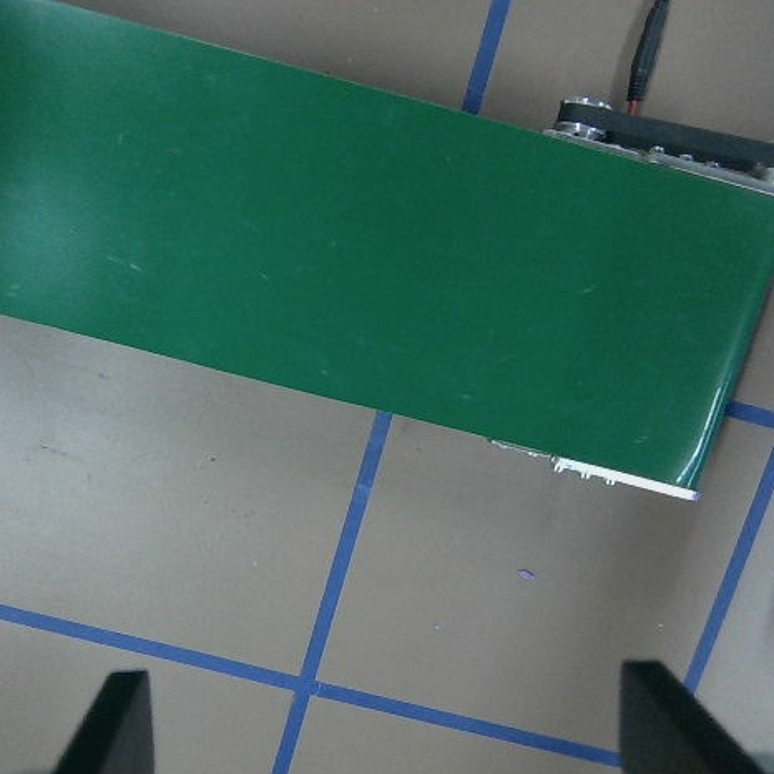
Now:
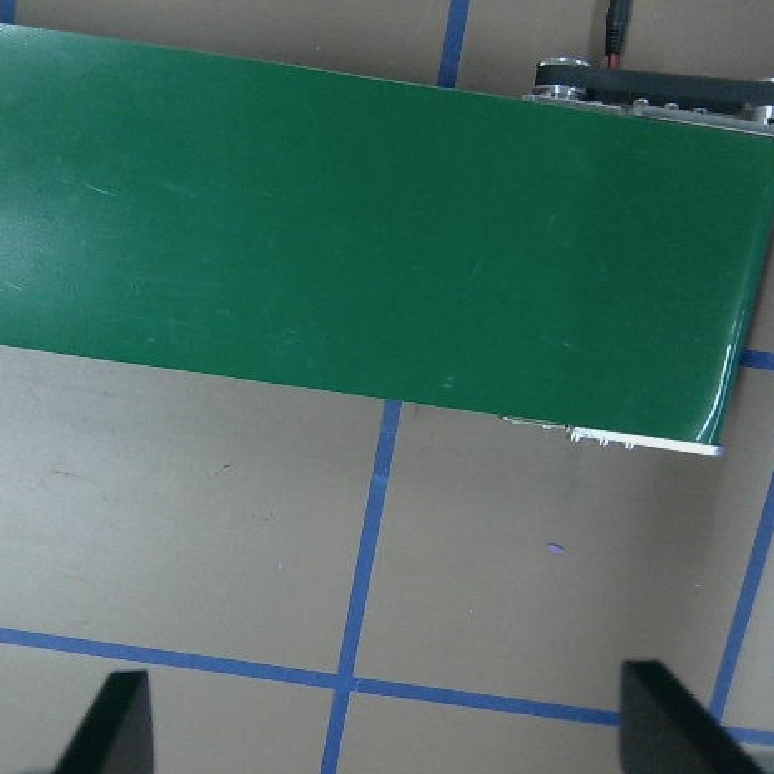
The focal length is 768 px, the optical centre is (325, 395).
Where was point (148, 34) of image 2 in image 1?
[184, 26]
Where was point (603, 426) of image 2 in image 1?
[588, 459]
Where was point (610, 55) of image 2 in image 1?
[631, 101]
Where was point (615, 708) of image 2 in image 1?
[565, 735]
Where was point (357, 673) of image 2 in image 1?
[319, 677]
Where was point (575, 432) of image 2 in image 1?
[559, 463]
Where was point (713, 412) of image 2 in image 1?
[694, 458]
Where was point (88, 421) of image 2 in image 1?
[81, 400]
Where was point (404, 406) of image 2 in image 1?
[394, 419]
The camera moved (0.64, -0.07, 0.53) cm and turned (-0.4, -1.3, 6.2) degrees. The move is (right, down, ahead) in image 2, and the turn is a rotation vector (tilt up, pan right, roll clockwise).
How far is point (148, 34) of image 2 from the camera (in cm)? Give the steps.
Match in image 1: (184, 26)
Lens distortion: small
Corrected for the turn = (184, 26) rotated by (0.4, 1.3, -6.2) degrees = (162, 38)
Shift in x = 162 − 148 = 14 px
Pixels from centre = 162 − 325 = -163 px
Depth = (focal length × move right − pixels from centre × move ahead) / shift = (768 × 0.64 − (-163) × 0.53) / 14 = (491.52 − (-86.39)) / 14 = 577.91 / 14 = 41.3 cm
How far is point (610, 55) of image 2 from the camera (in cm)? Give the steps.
Match in image 1: (631, 101)
Lens distortion: small
Corrected for the turn = (631, 101) rotated by (0.4, 1.3, -6.2) degrees = (618, 60)
Shift in x = 618 − 610 = 8 px, too small to triangulate
Depth ≈ 41.2 cm
